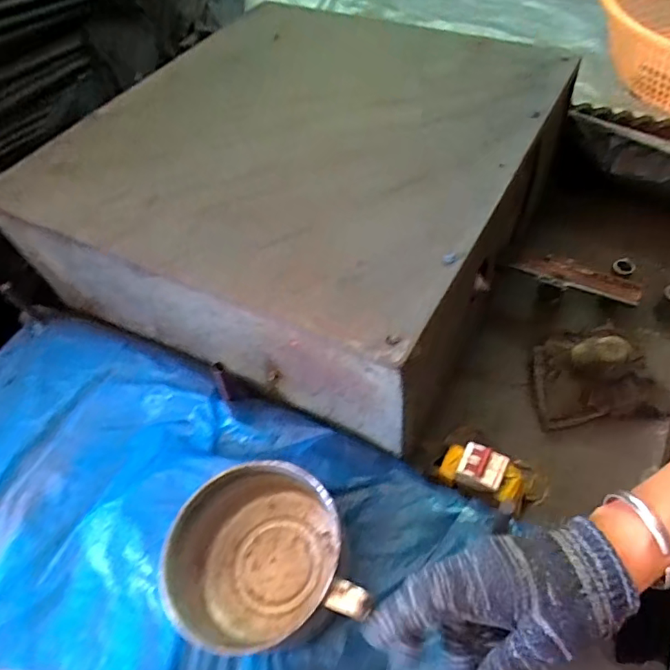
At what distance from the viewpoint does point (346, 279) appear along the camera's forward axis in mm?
456

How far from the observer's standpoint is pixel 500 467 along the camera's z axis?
492mm

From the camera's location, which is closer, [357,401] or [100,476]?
[357,401]

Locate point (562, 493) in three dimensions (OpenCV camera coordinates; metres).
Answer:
(0.253, 0.175, 0.528)

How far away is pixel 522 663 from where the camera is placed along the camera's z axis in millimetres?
266

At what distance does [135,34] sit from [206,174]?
2.145 feet

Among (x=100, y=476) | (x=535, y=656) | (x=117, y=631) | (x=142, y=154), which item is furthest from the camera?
(x=142, y=154)

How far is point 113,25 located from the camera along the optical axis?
1.001 meters

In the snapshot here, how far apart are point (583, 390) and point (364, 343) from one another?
0.320 m

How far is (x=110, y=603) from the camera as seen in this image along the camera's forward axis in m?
0.478

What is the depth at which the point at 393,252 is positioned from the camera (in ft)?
1.547

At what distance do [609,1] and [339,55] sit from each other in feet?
1.650

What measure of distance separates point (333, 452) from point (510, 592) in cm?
26.8

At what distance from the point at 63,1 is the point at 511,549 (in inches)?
44.41

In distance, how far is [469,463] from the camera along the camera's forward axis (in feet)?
1.635

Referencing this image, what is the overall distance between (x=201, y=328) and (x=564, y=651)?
430mm

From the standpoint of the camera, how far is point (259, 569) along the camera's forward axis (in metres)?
0.458

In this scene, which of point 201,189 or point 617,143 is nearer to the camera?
point 201,189

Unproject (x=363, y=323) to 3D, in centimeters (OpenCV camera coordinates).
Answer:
(2.6, -0.9, 42.9)

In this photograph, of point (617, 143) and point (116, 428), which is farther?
point (617, 143)

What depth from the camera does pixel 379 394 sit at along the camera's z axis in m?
0.450

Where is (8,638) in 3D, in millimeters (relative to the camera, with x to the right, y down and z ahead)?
(-286, 270, 475)

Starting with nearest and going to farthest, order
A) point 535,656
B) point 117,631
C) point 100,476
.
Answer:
point 535,656, point 117,631, point 100,476
